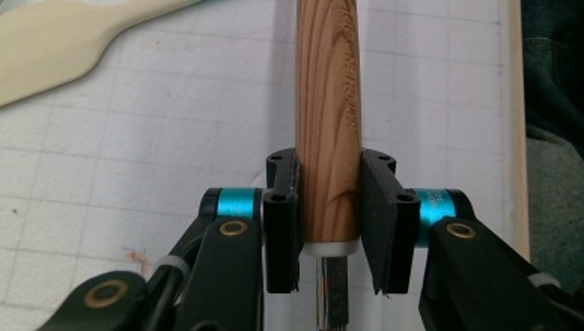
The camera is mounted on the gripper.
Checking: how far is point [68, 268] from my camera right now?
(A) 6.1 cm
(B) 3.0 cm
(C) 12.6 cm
C
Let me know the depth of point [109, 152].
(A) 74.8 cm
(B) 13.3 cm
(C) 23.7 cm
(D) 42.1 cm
B
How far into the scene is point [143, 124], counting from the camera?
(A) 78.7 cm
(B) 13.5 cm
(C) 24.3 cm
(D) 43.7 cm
B
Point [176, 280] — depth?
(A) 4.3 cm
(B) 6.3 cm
B
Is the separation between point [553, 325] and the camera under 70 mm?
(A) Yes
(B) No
A
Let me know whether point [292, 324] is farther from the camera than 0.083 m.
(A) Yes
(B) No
A
